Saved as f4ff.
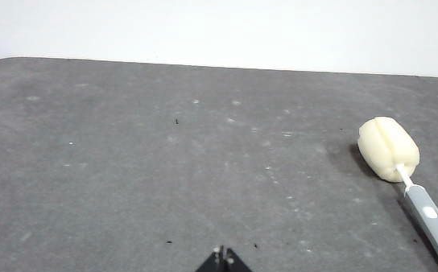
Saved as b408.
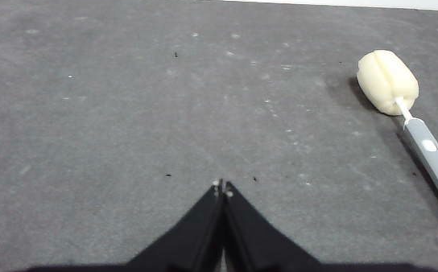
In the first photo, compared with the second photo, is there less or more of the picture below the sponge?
less
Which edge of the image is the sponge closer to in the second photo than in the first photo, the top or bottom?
top
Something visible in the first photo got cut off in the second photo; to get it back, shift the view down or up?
up
